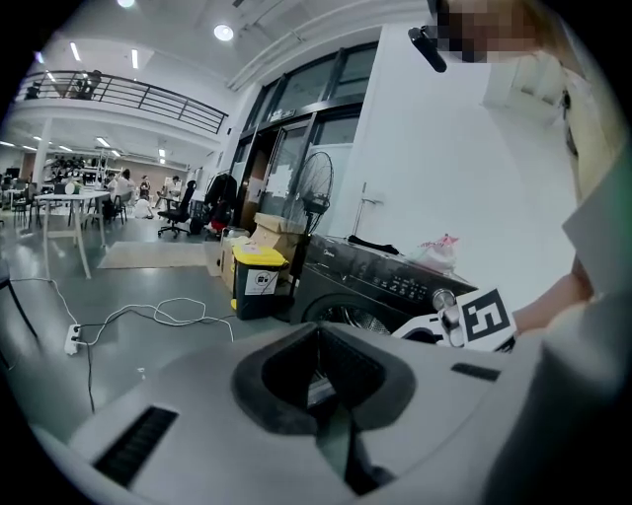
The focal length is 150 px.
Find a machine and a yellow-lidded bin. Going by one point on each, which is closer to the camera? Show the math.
Machine: at (385, 286), depth ≈ 41.2 cm
Yellow-lidded bin: at (258, 282), depth ≈ 103.7 cm
Comparison: 41.2 < 103.7
Closer to the camera: machine
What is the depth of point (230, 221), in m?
2.964
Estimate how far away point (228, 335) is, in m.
0.868
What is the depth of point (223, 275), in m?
1.490
